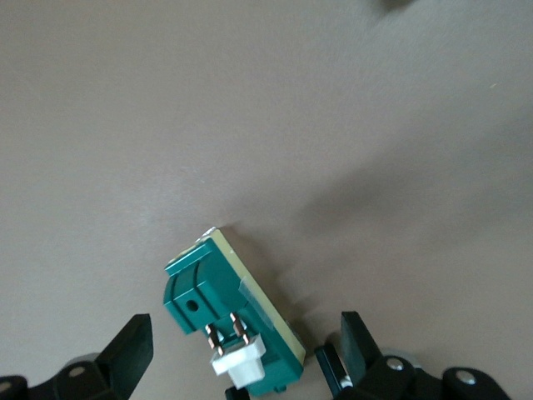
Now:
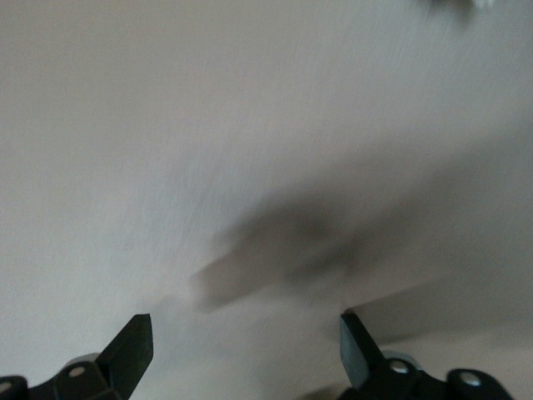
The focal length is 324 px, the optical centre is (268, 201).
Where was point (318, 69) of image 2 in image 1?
out of view
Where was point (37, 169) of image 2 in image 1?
[18, 77]
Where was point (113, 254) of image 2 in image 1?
[72, 134]
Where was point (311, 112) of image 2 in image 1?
[182, 21]
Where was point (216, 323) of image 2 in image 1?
[140, 176]
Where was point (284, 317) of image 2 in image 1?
[181, 163]
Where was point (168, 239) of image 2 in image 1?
[107, 117]
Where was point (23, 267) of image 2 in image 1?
[9, 156]
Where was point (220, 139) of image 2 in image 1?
[134, 43]
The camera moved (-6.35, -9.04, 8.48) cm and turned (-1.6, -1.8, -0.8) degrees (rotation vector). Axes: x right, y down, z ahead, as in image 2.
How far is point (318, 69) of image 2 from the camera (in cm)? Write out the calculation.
Match in image 1: out of view, so can't triangulate
Estimated depth ≈ 11.7 cm
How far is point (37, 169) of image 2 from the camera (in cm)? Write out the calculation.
Match in image 1: (18, 77)
Lens distortion: small
Without the rotation = (18, 77) rotated by (1.6, 1.8, 0.8) degrees = (33, 66)
Shift in y = 66 − 169 = -103 px
Pixels from centre = 66 − 201 = -135 px
Depth = (focal length × move down − pixels from centre × move ahead) / shift = (324 × (-9.04) − (-135) × 8.48) / (-103) = (-2928.96 − (-1144.8)) / (-103) = -1784.16 / (-103) = 17.3 cm
